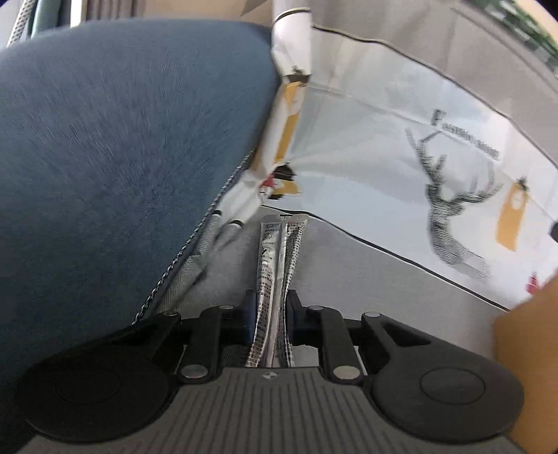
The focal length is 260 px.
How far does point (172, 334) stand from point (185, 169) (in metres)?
0.085

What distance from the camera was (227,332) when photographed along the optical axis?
95 millimetres

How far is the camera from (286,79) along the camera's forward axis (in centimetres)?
22.2

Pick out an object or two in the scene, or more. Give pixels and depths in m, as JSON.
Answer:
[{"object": "silver sachet", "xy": [276, 265], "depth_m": 0.158}]

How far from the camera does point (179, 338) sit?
0.086m

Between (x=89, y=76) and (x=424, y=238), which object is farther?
(x=424, y=238)

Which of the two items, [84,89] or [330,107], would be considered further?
[330,107]

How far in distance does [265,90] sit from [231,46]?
0.055 metres

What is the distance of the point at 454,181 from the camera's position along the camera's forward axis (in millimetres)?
304

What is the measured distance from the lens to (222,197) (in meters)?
0.214

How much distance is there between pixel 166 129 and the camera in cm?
10.2

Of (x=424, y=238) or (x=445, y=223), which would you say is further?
(x=445, y=223)

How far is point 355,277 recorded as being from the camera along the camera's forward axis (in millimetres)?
218

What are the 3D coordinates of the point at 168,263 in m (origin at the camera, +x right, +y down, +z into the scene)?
(-0.061, 0.018, 0.145)

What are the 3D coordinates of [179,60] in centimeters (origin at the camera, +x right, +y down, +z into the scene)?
(-4.8, -9.0, 10.7)

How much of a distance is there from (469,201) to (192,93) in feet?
1.293

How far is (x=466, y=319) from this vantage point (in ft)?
0.689

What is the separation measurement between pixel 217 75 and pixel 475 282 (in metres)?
0.356
